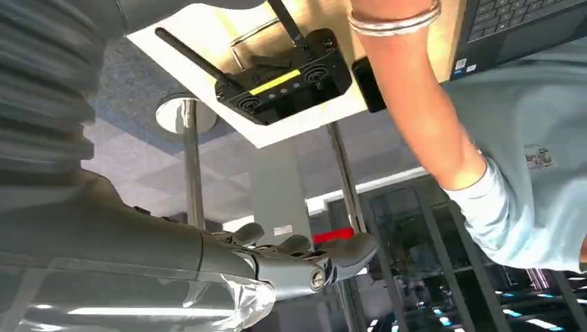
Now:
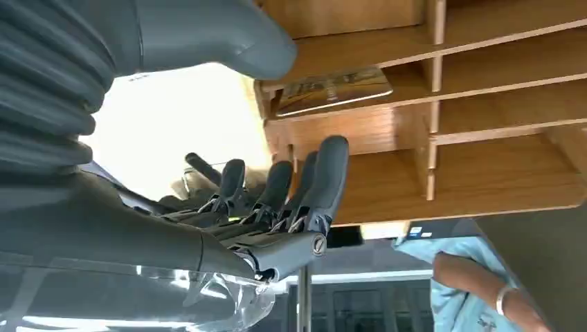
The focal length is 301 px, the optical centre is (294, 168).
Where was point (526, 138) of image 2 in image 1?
out of view
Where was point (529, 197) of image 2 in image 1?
out of view
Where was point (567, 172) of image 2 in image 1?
out of view
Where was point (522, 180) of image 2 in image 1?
out of view
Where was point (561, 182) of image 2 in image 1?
out of view
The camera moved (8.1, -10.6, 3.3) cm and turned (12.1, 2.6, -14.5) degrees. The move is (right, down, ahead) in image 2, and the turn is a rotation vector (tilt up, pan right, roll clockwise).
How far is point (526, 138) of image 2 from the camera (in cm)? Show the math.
In image 1: out of view, so can't triangulate
Depth ~ 23.3 cm
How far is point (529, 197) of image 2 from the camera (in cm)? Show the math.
In image 1: out of view, so can't triangulate
Depth ~ 20.4 cm
